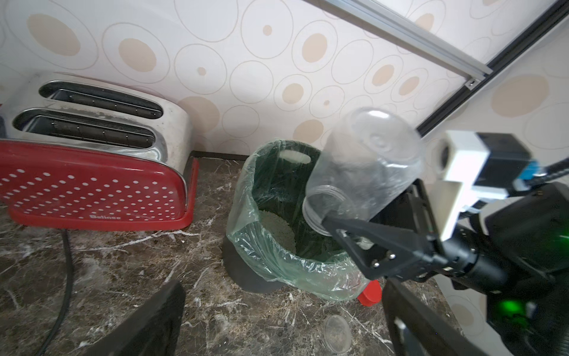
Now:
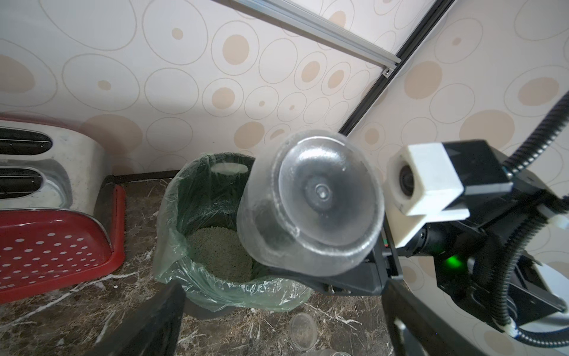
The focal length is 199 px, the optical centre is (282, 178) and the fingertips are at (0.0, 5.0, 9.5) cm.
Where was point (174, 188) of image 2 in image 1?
[252, 162]
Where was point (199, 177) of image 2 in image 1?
[269, 158]
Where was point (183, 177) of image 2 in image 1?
[259, 154]
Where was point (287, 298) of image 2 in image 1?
[339, 287]
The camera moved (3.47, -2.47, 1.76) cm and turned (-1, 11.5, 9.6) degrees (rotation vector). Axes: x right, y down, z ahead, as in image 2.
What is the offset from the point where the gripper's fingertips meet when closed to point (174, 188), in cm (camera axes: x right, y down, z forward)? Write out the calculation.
Same point in image 1: (252, 162)
Lens distortion: small
With the camera's turn undone = (252, 162) rotated by (1, -11.5, -9.6) degrees = (207, 167)
Parallax in x = 207 − 174 = 33 px
Pixels from centre = 207 − 282 = -75 px
Depth = (focal length × move right − pixels from centre × move ahead) / parallax = (199 × 3.47 − (-75) × 1.76) / 33 = (690.53 − (-132)) / 33 = 822.53 / 33 = 24.9 cm
Right of the camera = (x − centre x) × depth / focal length = (174 − 282) × 24.9 / 199 = -13.5 cm
Down from the camera = (y − centre y) × depth / focal length = (188 − 178) × 24.9 / 199 = 1.3 cm
From the fingertips = (right, down, depth) − fingertips = (-13.5, 1.3, 24.9) − (0.0, 5.0, 9.5) = (-13.5, -3.7, 15.4) cm
Between the fingers? no
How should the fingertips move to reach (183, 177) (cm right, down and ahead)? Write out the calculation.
Same point in image 1: (259, 154)
Lens distortion: small
With the camera's turn undone = (259, 154) rotated by (1, -11.5, -9.6) degrees = (213, 157)
Parallax in x = 213 − 183 = 30 px
Pixels from centre = 213 − 282 = -69 px
Depth = (focal length × move right − pixels from centre × move ahead) / parallax = (199 × 3.47 − (-69) × 1.76) / 30 = (690.53 − (-121.44)) / 30 = 811.97 / 30 = 27.1 cm
Right of the camera = (x − centre x) × depth / focal length = (183 − 282) × 27.1 / 199 = -13.5 cm
Down from the camera = (y − centre y) × depth / focal length = (177 − 178) × 27.1 / 199 = -0.1 cm
From the fingertips = (right, down, depth) − fingertips = (-13.5, -0.1, 27.1) − (0.0, 5.0, 9.5) = (-13.5, -5.1, 17.6) cm
Between the fingers? no
